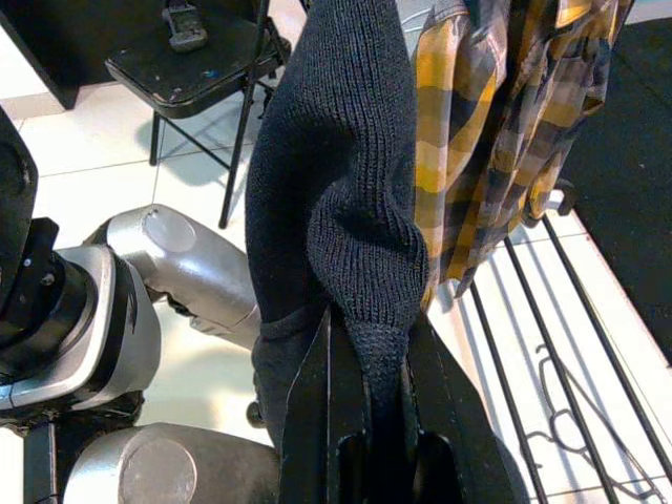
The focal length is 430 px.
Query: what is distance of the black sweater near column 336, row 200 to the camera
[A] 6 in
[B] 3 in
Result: [B]
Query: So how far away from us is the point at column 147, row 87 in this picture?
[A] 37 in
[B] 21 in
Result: [A]
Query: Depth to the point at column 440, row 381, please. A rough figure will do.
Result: 3 in
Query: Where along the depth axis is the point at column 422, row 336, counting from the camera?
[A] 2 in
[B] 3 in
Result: [B]
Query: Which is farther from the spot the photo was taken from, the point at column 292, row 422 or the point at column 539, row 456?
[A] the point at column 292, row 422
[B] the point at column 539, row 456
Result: [B]
